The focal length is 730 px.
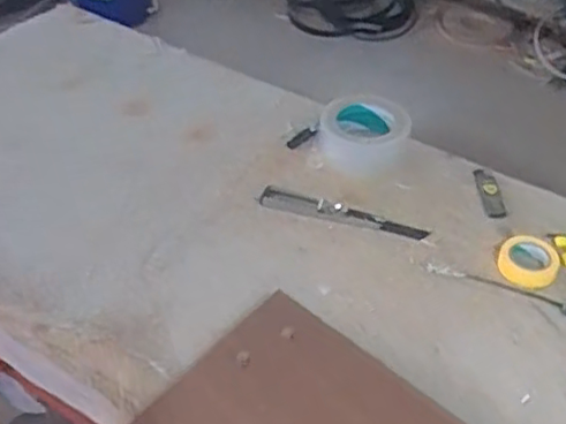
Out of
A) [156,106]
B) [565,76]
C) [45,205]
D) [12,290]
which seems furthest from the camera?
[565,76]

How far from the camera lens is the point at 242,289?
773 mm

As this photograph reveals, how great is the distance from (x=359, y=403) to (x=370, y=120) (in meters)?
0.47

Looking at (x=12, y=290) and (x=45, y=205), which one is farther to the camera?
(x=45, y=205)

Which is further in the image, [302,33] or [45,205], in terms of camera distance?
[302,33]

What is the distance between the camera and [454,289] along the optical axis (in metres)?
0.78

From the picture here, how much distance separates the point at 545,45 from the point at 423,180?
2020 millimetres

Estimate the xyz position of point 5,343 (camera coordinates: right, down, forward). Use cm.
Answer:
(-28.7, 13.7, 77.1)

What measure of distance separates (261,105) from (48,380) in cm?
46.1

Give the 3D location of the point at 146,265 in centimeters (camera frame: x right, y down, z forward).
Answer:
(-14.6, 5.8, 79.7)

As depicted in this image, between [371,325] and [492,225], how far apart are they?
21.0cm

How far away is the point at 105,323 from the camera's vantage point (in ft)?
2.45

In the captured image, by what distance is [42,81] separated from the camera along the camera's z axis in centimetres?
101.6

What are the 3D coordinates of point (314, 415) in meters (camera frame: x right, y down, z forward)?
(0.025, 0.166, 0.597)

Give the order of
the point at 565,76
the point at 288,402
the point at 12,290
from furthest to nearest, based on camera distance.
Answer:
1. the point at 565,76
2. the point at 12,290
3. the point at 288,402

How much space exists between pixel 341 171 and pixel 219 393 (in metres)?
0.37

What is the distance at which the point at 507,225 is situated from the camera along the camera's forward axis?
844mm

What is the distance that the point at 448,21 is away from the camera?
110.46 inches

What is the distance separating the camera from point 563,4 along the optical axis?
2583 mm

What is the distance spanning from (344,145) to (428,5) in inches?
82.07

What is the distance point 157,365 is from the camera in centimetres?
70.4

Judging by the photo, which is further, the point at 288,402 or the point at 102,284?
the point at 102,284

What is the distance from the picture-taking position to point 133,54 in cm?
108.9
